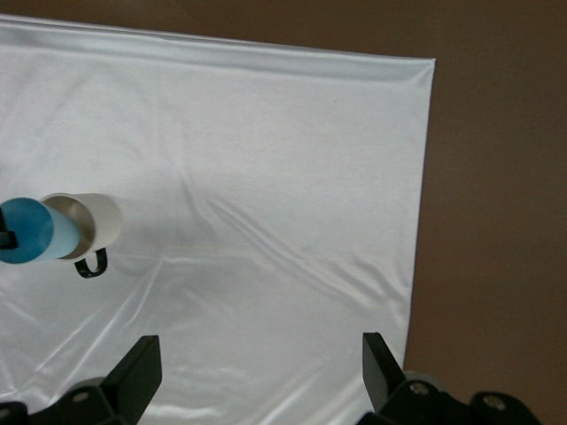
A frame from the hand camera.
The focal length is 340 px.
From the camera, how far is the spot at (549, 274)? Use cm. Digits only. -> 54.0
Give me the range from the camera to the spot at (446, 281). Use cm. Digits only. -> 53.6
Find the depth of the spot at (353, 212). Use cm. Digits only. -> 51.4
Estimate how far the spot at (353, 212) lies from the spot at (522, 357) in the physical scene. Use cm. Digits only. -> 37.5
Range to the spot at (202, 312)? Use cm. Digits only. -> 52.7
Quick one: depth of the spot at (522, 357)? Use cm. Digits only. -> 55.7
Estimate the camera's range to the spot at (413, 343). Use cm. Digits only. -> 54.6
